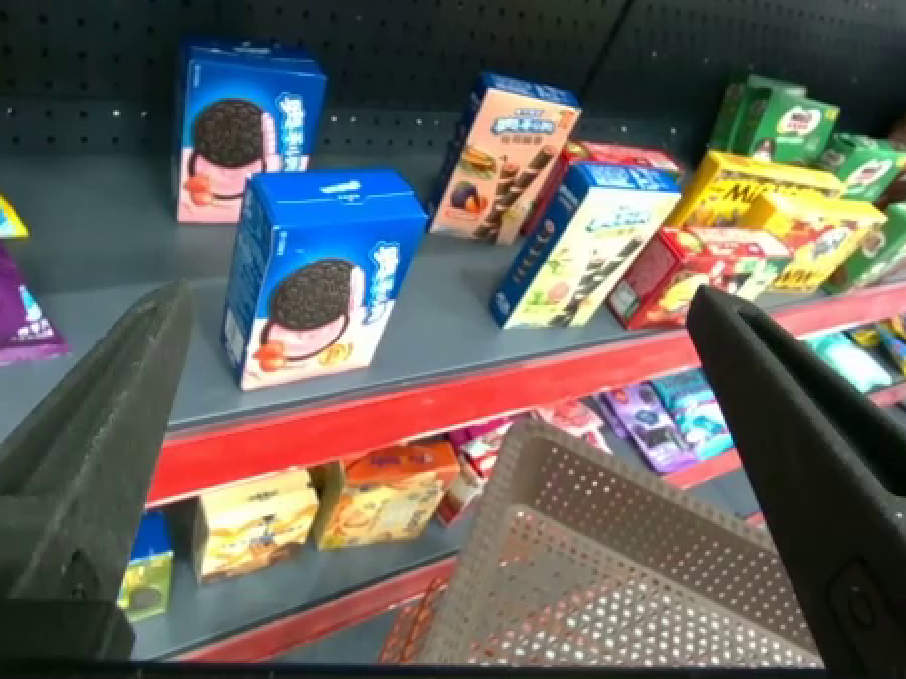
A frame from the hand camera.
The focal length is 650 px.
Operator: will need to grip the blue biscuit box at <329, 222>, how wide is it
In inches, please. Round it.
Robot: 4in
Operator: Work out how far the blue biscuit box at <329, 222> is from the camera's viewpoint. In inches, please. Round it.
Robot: 14in
